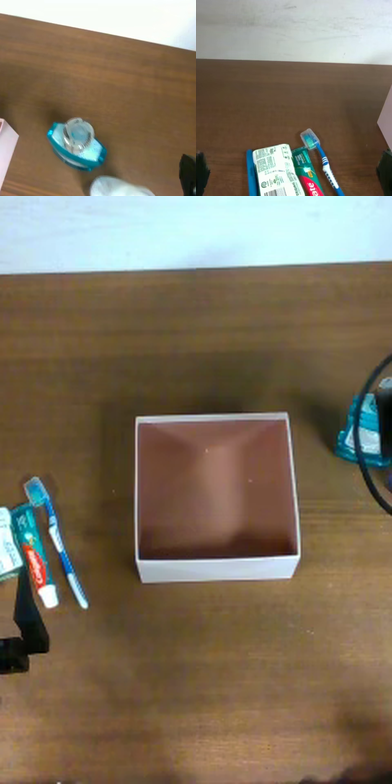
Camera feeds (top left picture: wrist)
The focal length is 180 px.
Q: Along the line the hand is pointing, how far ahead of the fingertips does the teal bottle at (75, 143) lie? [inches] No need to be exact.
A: 3 inches
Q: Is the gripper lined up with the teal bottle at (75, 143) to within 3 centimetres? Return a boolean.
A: false
